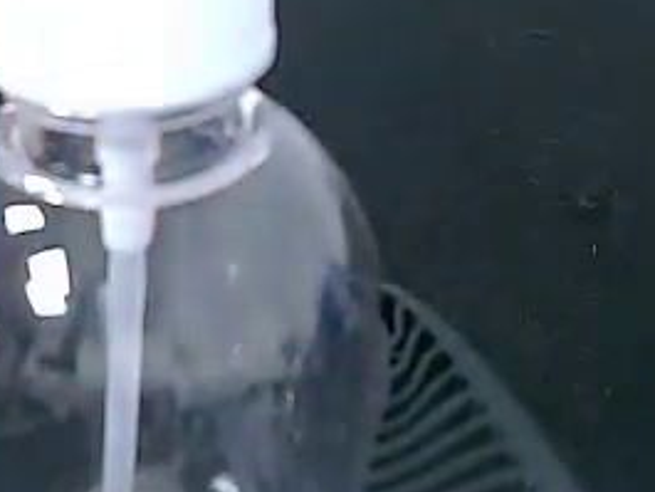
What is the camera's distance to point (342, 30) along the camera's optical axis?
32.4 cm

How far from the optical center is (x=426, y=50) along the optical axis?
31.6 cm

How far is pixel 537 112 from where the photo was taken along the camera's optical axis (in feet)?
0.979

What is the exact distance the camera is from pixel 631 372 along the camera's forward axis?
0.248 metres

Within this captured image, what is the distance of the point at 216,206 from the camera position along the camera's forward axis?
0.306ft

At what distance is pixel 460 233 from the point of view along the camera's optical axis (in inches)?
10.79

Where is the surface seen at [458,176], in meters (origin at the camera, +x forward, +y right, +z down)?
(0.285, 0.032, -0.017)

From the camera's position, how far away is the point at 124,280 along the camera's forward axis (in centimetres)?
9.1

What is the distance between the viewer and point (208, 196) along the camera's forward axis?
9.3 centimetres

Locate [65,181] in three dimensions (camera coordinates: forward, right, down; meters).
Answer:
(0.091, -0.021, -0.005)

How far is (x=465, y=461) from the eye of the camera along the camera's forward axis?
102 mm

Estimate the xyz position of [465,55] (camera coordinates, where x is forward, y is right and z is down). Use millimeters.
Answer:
(315, 39, -53)
